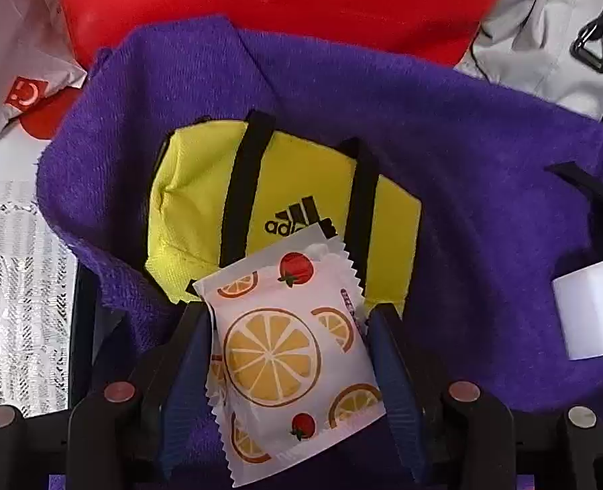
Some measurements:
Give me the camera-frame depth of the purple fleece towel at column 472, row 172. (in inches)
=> About 8.7 in.
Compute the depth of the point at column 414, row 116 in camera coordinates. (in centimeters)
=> Depth: 21.4 cm.
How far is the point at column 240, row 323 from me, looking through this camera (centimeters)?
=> Roughly 11.6 cm from the viewpoint.
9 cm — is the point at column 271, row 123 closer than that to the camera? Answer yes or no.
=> No
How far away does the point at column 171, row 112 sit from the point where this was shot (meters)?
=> That's 0.165 m.
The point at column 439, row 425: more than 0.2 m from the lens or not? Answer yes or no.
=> No
